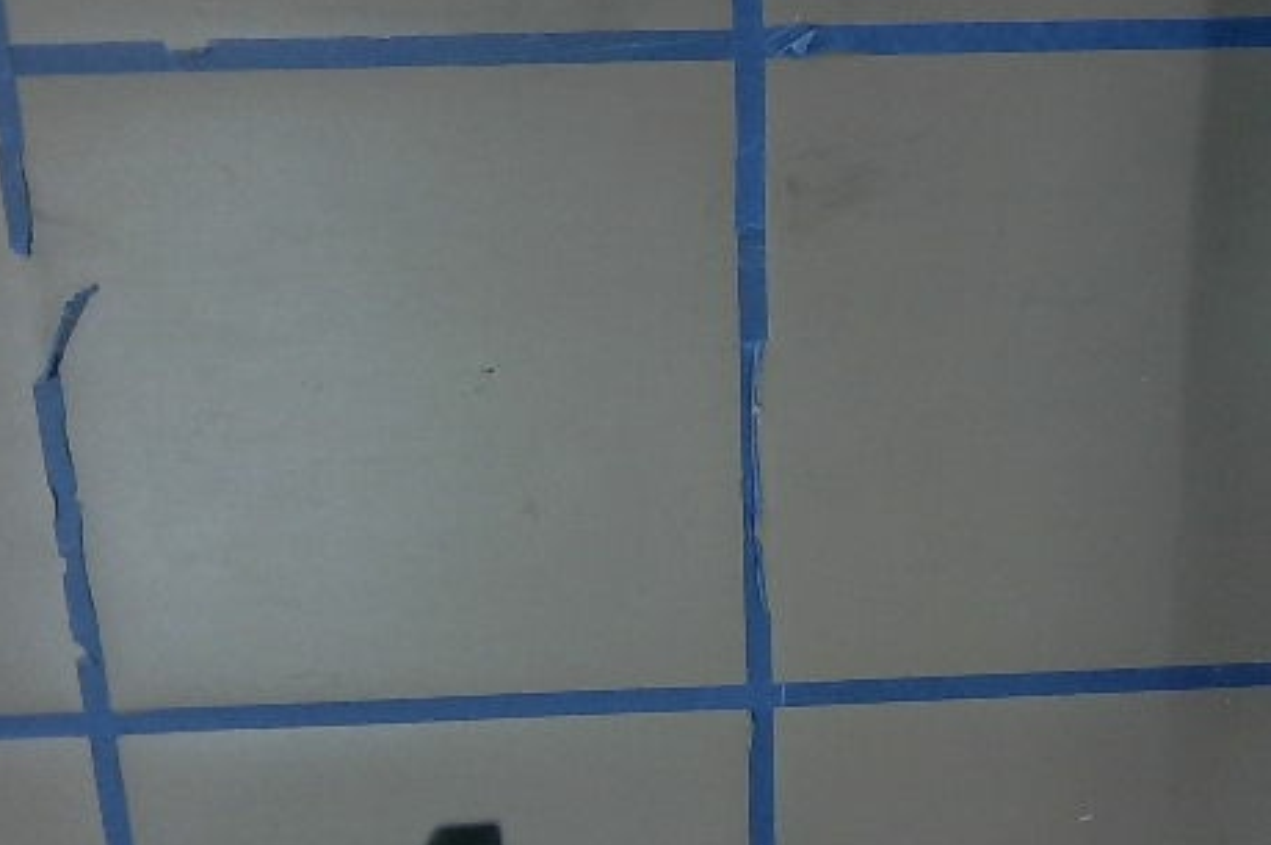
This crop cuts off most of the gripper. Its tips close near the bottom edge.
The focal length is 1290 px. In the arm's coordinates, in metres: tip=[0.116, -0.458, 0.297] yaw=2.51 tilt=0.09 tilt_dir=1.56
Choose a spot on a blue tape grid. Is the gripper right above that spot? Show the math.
Blue tape grid: at (752, 42)
Going straight down, the gripper lands at: (785, 391)
Offset right in the picture ≈ -0.008 m
Offset up in the picture ≈ 0.121 m
Picture right, in the arm's axes = (cos(yaw), sin(yaw)) = (cos(2.51), sin(2.51)) = (-0.807, 0.590)
Picture up, in the arm's axes = (-sin(yaw), cos(yaw)) = (-0.590, -0.807)
Move = offset right * picture right + offset up * picture up = -0.008 * (-0.807, 0.590) + 0.121 * (-0.590, -0.807) = (-0.065, -0.102) m
Target = tip + move = (0.116, -0.458) + (-0.065, -0.102) = (0.051, -0.560) m
Length of the move = sqrt((-0.065)^2 + (-0.102)^2) = 0.121 m
Lined up (within 0.02 m)? 0.121 >= 0.02, so no
